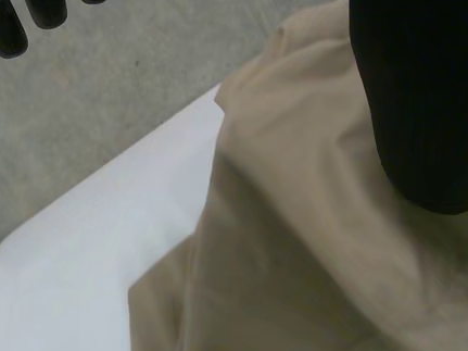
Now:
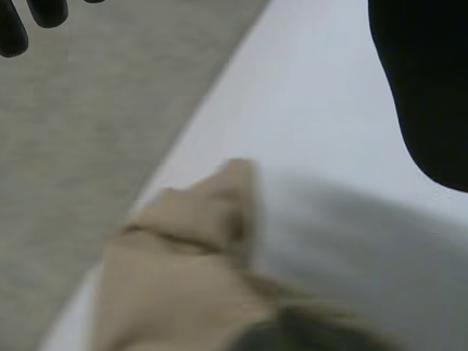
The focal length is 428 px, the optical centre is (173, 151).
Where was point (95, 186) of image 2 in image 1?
[111, 110]
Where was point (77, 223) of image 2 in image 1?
[83, 136]
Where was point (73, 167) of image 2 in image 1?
[99, 86]
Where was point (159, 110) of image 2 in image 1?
[191, 66]
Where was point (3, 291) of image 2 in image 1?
out of view
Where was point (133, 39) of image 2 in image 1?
out of view
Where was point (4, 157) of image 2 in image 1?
[44, 52]
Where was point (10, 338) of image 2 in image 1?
out of view
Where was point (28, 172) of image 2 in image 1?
[59, 74]
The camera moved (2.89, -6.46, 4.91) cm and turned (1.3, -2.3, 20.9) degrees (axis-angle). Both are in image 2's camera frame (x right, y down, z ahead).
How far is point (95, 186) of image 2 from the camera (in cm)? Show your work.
Match in image 1: (111, 110)
Lens distortion: small
Corrected for the turn = (111, 110) rotated by (-1.3, 2.3, -20.9) degrees = (119, 141)
Disparity in y = 141 - 186 = -45 px
Pixels from centre = 141 - 151 = -10 px
Depth = (focal length · move down - pixels from centre · move ahead) / disparity = (428 · (-6.46) - (-10) · 4.91) / (-45) = (-2764.88 - (-49.1)) / (-45) = -2715.78 / (-45) = 60.4 cm
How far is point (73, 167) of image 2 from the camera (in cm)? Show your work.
Match in image 1: (99, 86)
Lens distortion: small
Corrected for the turn = (99, 86) rotated by (-1.3, 2.3, -20.9) degrees = (100, 123)
Disparity in y = 123 - 167 = -44 px
Pixels from centre = 123 - 151 = -28 px
Depth = (focal length · move down - pixels from centre · move ahead) / disparity = (428 · (-6.46) - (-28) · 4.91) / (-44) = (-2764.88 - (-137.48)) / (-44) = -2627.4 / (-44) = 59.7 cm
